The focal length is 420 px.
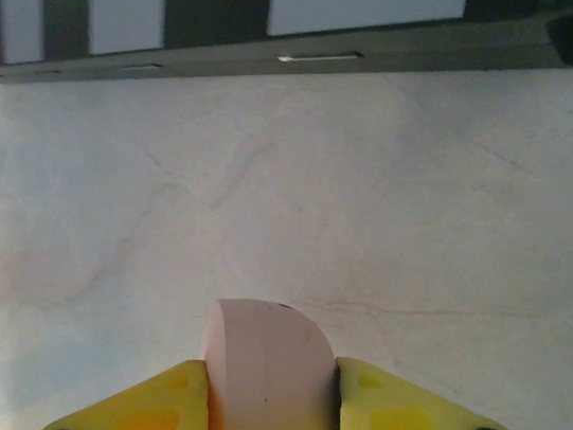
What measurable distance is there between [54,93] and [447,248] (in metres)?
0.241

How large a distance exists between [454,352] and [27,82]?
0.292 m

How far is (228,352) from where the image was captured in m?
0.077

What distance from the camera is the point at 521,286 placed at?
10.4 cm

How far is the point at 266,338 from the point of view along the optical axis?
0.263 feet

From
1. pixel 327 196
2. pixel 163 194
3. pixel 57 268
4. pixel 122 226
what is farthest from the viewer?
pixel 57 268

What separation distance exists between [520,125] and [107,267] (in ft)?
0.666

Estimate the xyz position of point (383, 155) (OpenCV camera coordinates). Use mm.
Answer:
(28, -17, 123)

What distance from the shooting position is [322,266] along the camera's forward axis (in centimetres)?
13.8

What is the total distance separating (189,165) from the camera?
17.5cm

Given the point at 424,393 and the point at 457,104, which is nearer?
the point at 424,393

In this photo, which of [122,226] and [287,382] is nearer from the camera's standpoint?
[287,382]

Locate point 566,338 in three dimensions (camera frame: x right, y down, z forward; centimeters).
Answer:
(6.5, 2.9, 9.9)

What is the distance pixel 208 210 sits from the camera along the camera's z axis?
0.170m

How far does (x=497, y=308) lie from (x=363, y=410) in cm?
5.7

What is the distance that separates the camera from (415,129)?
4.59 inches

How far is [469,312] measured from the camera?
0.365ft

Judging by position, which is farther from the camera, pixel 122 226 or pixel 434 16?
pixel 122 226

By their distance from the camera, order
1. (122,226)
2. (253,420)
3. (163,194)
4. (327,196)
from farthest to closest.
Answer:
(122,226) > (163,194) > (327,196) > (253,420)

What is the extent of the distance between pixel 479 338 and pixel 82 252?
21.7 centimetres

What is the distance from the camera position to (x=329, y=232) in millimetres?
135

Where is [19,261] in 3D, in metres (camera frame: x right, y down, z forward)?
(-0.203, 0.035, 0.304)

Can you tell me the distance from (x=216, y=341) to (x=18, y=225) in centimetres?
28.6
